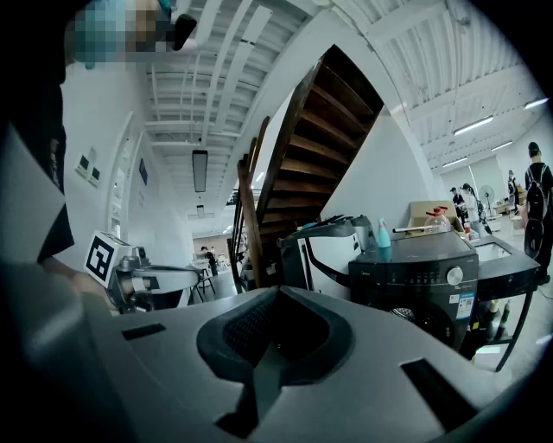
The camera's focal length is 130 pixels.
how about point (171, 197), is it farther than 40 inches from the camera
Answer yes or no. yes
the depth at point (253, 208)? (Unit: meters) 1.828 meters
